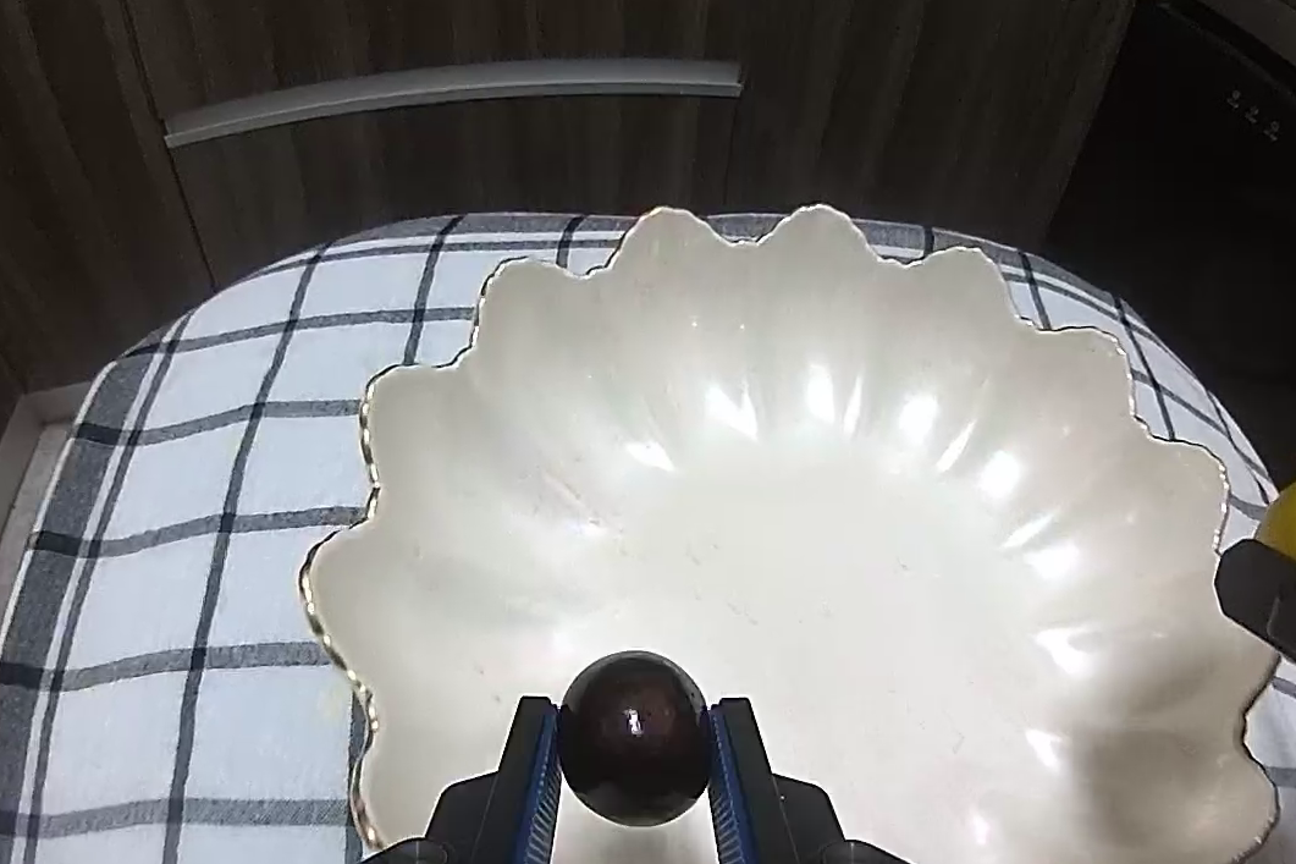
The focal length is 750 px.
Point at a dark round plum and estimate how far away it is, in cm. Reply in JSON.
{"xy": [630, 737], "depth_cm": 11.0}
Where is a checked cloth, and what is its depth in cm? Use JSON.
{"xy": [169, 737], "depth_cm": 20.0}
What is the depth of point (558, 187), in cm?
71.8
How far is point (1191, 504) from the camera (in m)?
0.205
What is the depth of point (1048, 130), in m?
0.675
